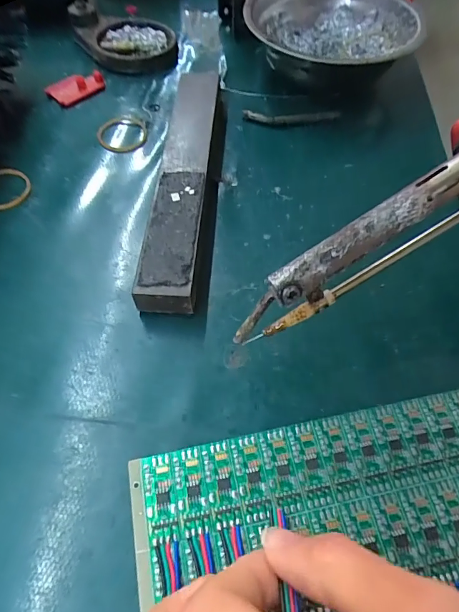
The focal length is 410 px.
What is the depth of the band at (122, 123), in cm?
28.3
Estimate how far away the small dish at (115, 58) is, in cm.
34.5
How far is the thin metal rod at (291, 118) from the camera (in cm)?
28.9
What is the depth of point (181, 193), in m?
0.24
